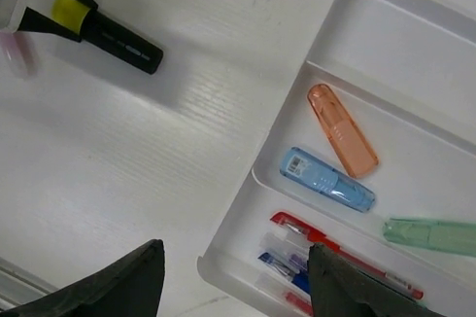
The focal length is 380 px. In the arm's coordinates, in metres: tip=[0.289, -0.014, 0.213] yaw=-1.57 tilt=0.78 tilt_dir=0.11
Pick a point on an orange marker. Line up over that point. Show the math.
Orange marker: at (354, 150)
Going straight down, the gripper lands at: (267, 201)
Gap right in the image: about 0.073 m
Gap up in the image: about 0.045 m
Image right, in the arm's axes = (cos(yaw), sin(yaw)) = (cos(-1.57), sin(-1.57)) = (0.001, -1.000)
Image up, in the arm's axes = (-sin(yaw), cos(yaw)) = (1.000, 0.001)
Move = gap right * image right + gap up * image up = 0.073 * (0.001, -1.000) + 0.045 * (1.000, 0.001) = (0.045, -0.073) m
Target = tip + move = (0.289, -0.014) + (0.045, -0.073) = (0.334, -0.087) m
Length of the move = sqrt(0.045^2 + (-0.073)^2) = 0.086 m
Lined up before moving (within 0.02 m)? 0.086 >= 0.02, so no
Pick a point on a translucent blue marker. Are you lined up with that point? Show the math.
Translucent blue marker: at (302, 168)
Going straight down, the gripper lands at: (267, 201)
Gap right in the image: about 0.031 m
Gap up in the image: about 0.029 m
Image right, in the arm's axes = (cos(yaw), sin(yaw)) = (cos(-1.57), sin(-1.57)) = (0.001, -1.000)
Image up, in the arm's axes = (-sin(yaw), cos(yaw)) = (1.000, 0.001)
Move = gap right * image right + gap up * image up = 0.031 * (0.001, -1.000) + 0.029 * (1.000, 0.001) = (0.029, -0.031) m
Target = tip + move = (0.289, -0.014) + (0.029, -0.031) = (0.318, -0.045) m
Length of the move = sqrt(0.029^2 + (-0.031)^2) = 0.042 m
Lined up (within 0.02 m)? 0.042 >= 0.02, so no
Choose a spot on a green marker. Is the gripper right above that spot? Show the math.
Green marker: at (458, 237)
Going straight down, the gripper lands at: (267, 201)
Gap right in the image: about 0.160 m
Gap up in the image: about -0.027 m
Image right, in the arm's axes = (cos(yaw), sin(yaw)) = (cos(-1.57), sin(-1.57)) = (0.001, -1.000)
Image up, in the arm's axes = (-sin(yaw), cos(yaw)) = (1.000, 0.001)
Move = gap right * image right + gap up * image up = 0.160 * (0.001, -1.000) + (-0.027) * (1.000, 0.001) = (-0.027, -0.160) m
Target = tip + move = (0.289, -0.014) + (-0.027, -0.160) = (0.262, -0.174) m
Length of the move = sqrt((-0.027)^2 + (-0.160)^2) = 0.162 m
Lined up (within 0.02 m)? 0.162 >= 0.02, so no
